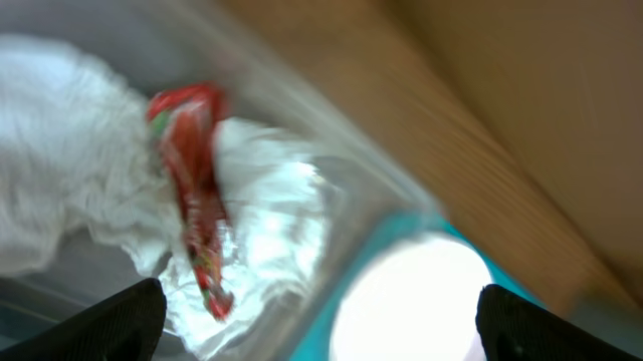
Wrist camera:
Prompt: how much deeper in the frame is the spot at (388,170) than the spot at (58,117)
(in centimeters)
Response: 11.2 centimetres

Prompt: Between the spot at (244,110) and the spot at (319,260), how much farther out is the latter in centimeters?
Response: 3.6 centimetres

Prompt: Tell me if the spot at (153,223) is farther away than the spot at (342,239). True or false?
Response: false

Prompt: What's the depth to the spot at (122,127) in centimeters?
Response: 18.7 centimetres

